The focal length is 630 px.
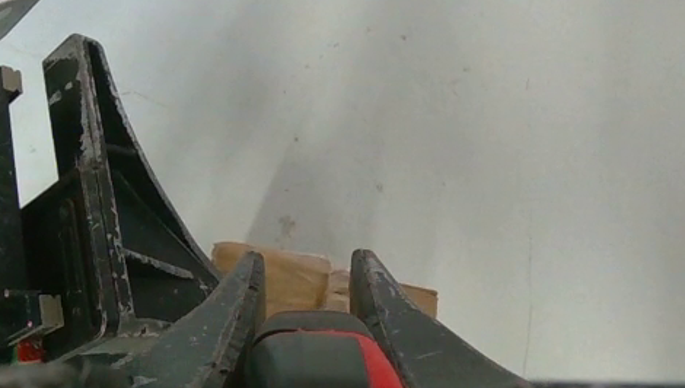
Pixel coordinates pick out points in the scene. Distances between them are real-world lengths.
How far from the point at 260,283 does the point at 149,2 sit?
0.376 metres

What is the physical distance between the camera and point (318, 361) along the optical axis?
0.078m

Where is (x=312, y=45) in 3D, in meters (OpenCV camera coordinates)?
(-0.023, -0.110, 0.466)

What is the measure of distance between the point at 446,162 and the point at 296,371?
0.386 metres

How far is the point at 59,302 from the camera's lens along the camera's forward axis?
0.176 meters

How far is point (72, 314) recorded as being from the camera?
17.3 cm

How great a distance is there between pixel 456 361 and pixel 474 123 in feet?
1.330

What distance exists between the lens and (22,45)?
1.325 ft

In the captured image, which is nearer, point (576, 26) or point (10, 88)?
point (10, 88)

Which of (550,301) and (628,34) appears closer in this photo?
(550,301)

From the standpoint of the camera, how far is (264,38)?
45.9 cm

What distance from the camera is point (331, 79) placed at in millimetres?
457

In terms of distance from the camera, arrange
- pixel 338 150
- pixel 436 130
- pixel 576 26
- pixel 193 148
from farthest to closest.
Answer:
pixel 576 26 → pixel 436 130 → pixel 338 150 → pixel 193 148

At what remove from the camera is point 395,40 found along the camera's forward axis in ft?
1.610

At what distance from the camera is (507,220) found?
443 millimetres

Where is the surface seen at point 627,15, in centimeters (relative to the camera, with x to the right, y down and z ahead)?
(25.7, -16.1, 57.6)

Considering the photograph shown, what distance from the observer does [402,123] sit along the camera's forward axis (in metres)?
0.457

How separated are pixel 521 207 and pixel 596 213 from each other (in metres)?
0.061

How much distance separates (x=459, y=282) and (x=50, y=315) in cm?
28.9

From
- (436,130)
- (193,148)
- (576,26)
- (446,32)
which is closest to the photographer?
(193,148)

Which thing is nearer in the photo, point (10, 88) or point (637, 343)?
point (10, 88)

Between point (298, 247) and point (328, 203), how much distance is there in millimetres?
38

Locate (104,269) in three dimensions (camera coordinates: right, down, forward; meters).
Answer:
(-0.066, 0.021, 0.170)
